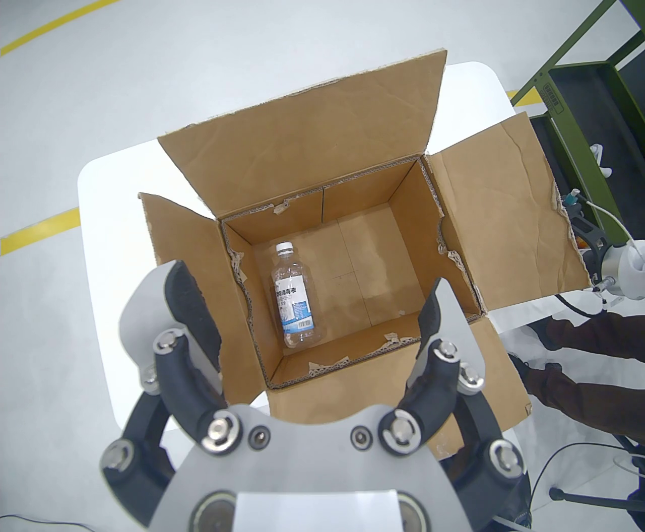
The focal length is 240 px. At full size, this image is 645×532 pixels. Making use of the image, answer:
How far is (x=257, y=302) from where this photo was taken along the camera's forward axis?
0.377 meters

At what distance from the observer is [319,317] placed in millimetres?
453

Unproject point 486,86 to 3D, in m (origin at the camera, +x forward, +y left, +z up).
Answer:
(0.520, -0.398, 0.420)

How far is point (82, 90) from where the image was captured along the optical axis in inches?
47.02

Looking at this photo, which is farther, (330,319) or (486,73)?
(486,73)

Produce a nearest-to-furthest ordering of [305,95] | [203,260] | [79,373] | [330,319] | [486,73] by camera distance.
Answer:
[305,95], [203,260], [330,319], [486,73], [79,373]

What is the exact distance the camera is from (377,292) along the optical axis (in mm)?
463

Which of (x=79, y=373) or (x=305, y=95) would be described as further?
(x=79, y=373)

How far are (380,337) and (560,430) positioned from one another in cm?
137.9

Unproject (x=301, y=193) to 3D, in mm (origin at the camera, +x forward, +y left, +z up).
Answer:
(331, 19, 103)

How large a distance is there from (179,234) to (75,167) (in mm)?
1500

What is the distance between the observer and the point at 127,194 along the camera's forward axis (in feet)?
1.610

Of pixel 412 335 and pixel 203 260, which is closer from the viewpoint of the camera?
pixel 203 260

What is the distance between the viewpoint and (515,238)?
292 millimetres

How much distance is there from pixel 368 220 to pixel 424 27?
60.91 inches

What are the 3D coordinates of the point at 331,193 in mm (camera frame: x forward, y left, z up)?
(360, -26, 112)

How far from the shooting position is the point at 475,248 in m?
0.310

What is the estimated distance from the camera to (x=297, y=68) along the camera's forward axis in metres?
1.203

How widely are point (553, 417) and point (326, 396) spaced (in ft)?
4.589

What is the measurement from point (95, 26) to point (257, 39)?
1043mm

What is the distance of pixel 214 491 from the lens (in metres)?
0.052

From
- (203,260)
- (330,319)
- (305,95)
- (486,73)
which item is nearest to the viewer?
(305,95)

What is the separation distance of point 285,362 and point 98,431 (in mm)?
1281
